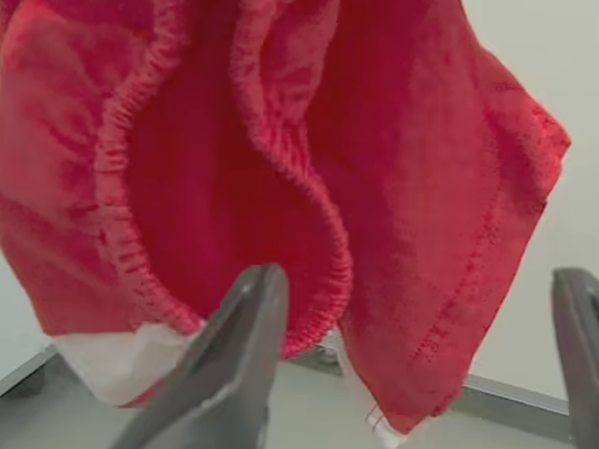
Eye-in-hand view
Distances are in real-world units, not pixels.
The spot at <70, 403> and the spot at <590, 45> are 28 inches apart.
The front-to-back separation from the spot at <206, 348> back to the spot at <590, 45> is 18 inches.
The straight-line distance between the spot at <504, 433> and the spot at <206, 348> is 31 inches.
Seen from the camera, the spot at <70, 403> lies at a depth of 34 inches.
The spot at <504, 433> lies at roughly 31 inches from the camera.
